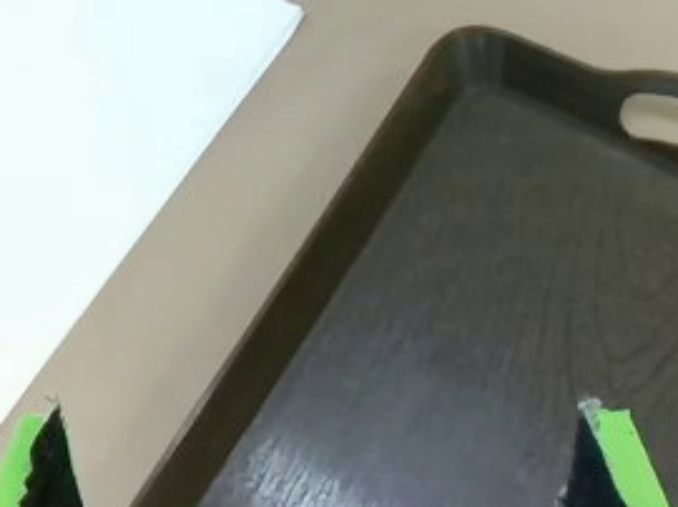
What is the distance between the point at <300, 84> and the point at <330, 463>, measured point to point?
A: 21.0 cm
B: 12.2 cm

A

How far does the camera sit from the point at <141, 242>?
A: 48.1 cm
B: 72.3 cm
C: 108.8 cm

A

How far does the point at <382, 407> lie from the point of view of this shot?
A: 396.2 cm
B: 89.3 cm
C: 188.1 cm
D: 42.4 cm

D

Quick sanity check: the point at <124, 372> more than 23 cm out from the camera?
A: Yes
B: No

A

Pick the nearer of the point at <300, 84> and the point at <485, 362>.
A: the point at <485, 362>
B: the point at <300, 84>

A

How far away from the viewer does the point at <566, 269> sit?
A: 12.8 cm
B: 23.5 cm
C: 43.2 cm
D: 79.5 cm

C

